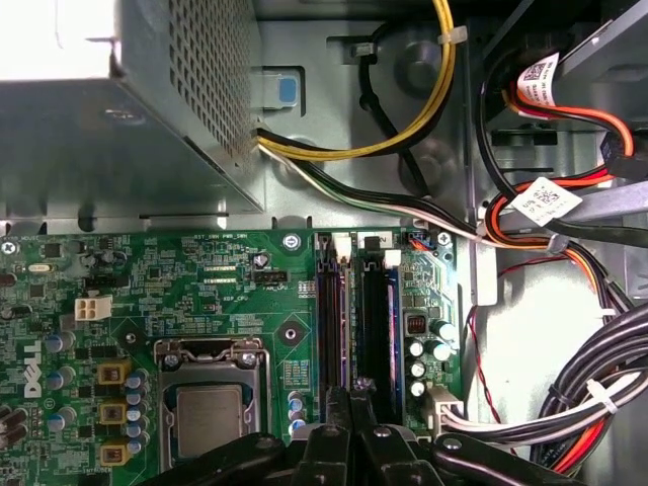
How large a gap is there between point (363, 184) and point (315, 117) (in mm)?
42

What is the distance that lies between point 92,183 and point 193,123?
0.177 ft

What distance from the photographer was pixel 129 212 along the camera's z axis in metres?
0.182

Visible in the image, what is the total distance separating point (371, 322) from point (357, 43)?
0.141 m

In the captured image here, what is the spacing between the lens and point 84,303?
18.0cm

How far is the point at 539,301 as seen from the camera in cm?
20.9

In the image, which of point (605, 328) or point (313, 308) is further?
point (313, 308)

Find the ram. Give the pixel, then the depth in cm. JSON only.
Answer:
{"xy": [344, 324], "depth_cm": 18.7}

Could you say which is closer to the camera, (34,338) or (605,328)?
(605,328)

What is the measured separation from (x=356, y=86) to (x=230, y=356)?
0.148m

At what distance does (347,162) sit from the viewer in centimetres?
20.2

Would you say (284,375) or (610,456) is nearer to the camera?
(284,375)

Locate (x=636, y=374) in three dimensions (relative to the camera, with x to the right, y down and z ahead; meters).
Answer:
(0.108, 0.043, 0.137)

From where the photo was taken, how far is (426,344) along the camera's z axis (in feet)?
0.613

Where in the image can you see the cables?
(567, 406)

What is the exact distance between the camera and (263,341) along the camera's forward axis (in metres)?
0.189

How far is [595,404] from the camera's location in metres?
0.138

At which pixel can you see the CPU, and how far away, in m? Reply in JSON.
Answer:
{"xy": [214, 415], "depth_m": 0.183}

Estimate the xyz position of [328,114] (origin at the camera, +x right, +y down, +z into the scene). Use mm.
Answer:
(3, -68, 205)

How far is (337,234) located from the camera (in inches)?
7.51
